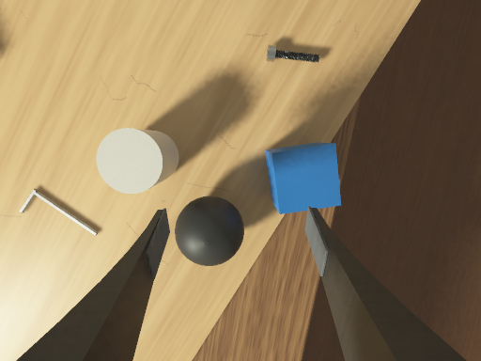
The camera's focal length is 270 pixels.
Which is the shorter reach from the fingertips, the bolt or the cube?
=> The cube
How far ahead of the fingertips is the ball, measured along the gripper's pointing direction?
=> Approx. 1.2 centimeters
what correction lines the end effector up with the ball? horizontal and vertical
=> Left by 1.5 centimeters, down by 1.7 centimeters
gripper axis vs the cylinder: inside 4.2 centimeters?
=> No
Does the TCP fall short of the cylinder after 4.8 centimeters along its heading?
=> No
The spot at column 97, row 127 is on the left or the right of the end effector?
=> Left
